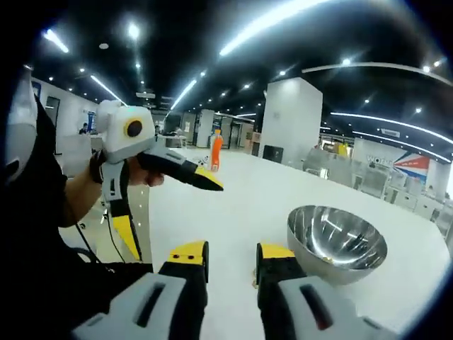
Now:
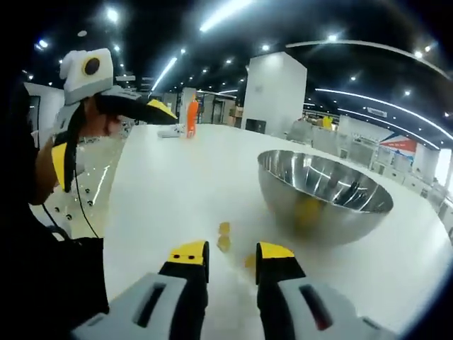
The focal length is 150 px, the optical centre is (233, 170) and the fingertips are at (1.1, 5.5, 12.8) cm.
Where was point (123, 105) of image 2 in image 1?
[168, 167]
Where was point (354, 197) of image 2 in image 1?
[358, 246]
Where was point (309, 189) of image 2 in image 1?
[324, 239]
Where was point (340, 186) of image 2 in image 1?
[349, 237]
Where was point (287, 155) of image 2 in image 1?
[310, 209]
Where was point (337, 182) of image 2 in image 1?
[346, 233]
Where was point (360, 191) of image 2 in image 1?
[364, 242]
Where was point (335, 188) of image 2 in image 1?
[344, 237]
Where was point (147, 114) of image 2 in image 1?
[194, 181]
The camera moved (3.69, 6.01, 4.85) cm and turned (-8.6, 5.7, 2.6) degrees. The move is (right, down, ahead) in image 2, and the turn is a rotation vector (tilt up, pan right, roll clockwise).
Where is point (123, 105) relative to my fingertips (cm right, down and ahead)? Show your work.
Same point in image 1: (168, 167)
Lens distortion: too large to triangulate
Depth ≈ 14.8 cm
Right of the camera ≈ -15.1 cm
Down from the camera ≈ -8.9 cm
Offset = (right, down, depth) - fingertips = (-15.1, -8.9, 14.8) - (1.1, 5.5, 12.8) = (-16.2, -14.4, 2.0) cm
Between the fingers? no
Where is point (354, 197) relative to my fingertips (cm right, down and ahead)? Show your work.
Same point in image 1: (358, 246)
Lens distortion: too large to triangulate
Depth ≈ 16.3 cm
Right of the camera ≈ 17.5 cm
Down from the camera ≈ 3.8 cm
Offset = (right, down, depth) - fingertips = (17.5, 3.8, 16.3) - (1.1, 5.5, 12.8) = (16.4, -1.7, 3.5) cm
Between the fingers? no
